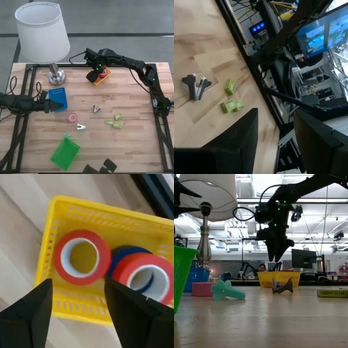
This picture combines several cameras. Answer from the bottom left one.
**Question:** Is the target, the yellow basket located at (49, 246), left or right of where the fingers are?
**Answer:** Left

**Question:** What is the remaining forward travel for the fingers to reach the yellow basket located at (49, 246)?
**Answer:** 58 mm

